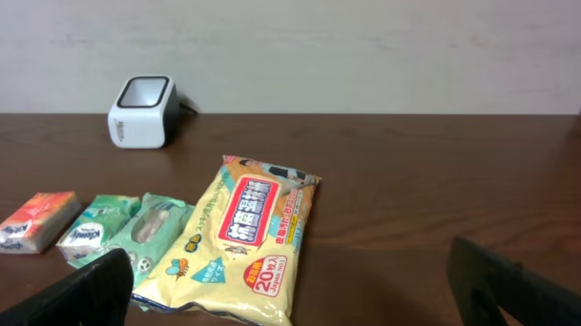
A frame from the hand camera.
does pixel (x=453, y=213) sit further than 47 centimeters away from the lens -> no
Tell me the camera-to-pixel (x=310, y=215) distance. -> 35.9 centimeters
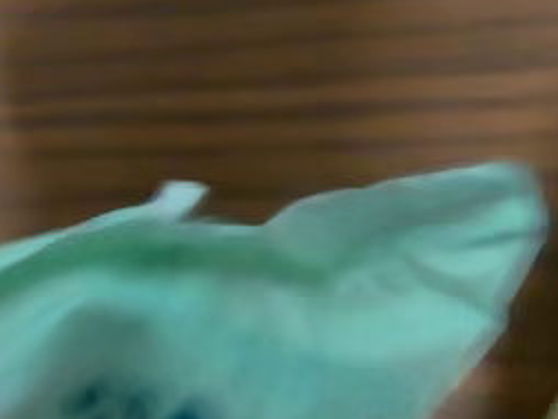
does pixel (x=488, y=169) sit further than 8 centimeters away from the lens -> yes
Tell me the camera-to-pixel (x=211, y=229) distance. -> 12.8 centimeters
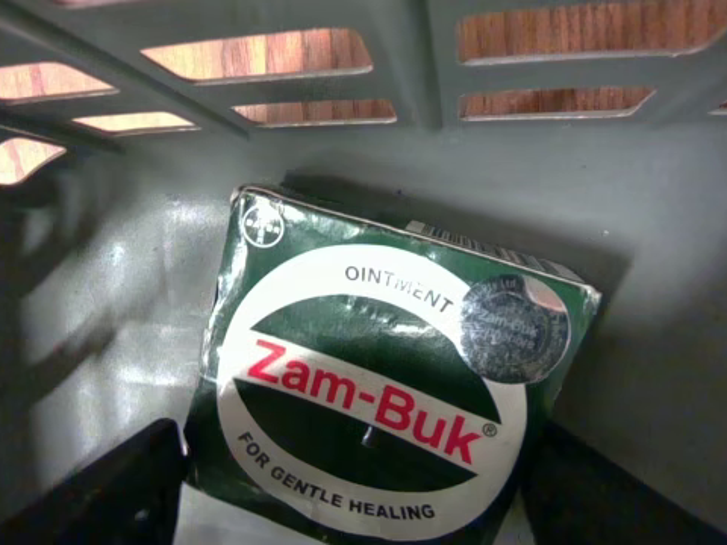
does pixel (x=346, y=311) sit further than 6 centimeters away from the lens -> yes
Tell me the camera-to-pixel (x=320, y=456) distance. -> 9.1 centimeters
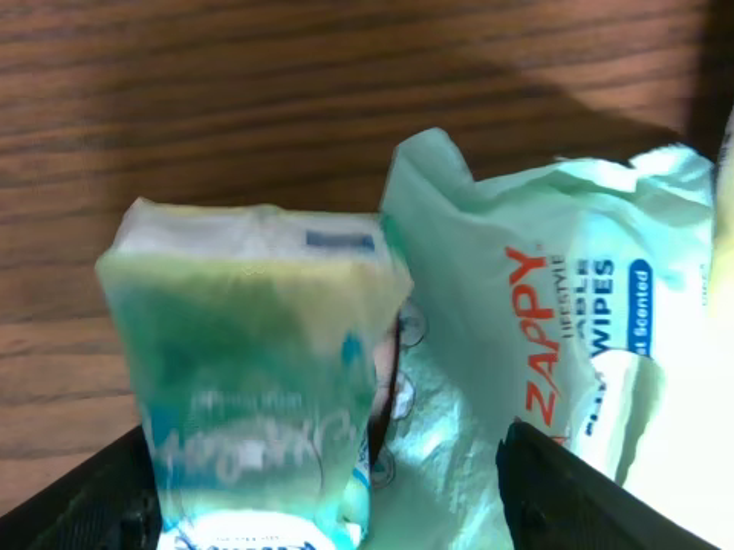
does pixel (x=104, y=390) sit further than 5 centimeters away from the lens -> yes
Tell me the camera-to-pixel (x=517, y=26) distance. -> 11.6 centimeters
